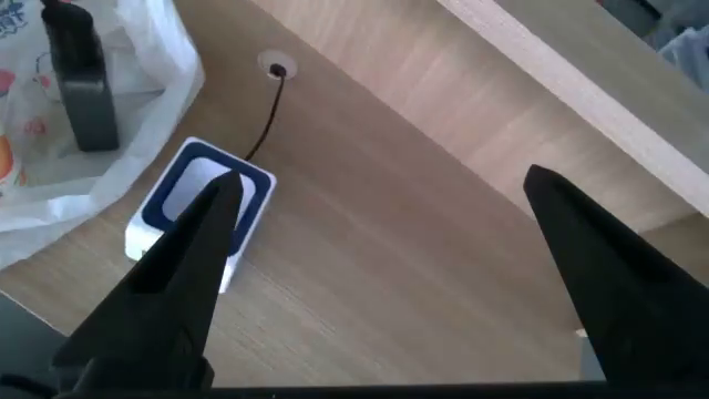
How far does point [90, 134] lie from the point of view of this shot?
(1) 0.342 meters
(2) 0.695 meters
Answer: (1) 0.342 meters
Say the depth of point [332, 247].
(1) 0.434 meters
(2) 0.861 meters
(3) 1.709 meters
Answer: (1) 0.434 meters
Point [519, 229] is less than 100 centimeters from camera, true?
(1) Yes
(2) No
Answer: (1) Yes
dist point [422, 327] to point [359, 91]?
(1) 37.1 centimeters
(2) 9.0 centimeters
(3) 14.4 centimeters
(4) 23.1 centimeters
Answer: (1) 37.1 centimeters
